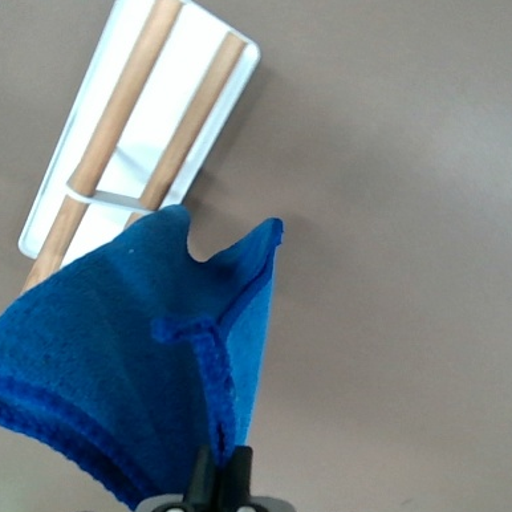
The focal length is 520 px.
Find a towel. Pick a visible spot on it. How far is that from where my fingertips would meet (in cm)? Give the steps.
Where the fingertips would meet: pixel (222, 495), depth ≈ 16.4 cm
Towel: pixel (125, 361), depth ≈ 17.2 cm
Ahead = object depth - fingertip depth = 17.2 - 16.4 = 0.8 cm
Right of the fingertips ≈ -3.3 cm
Down from the fingertips ≈ -4.2 cm
Distance = √(ahead² + right² + down²) = √(0.8² + (-3.3)² + (-4.2)²) = 5.4 cm
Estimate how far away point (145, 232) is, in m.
0.23
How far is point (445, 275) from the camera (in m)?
0.52
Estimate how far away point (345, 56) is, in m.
0.41
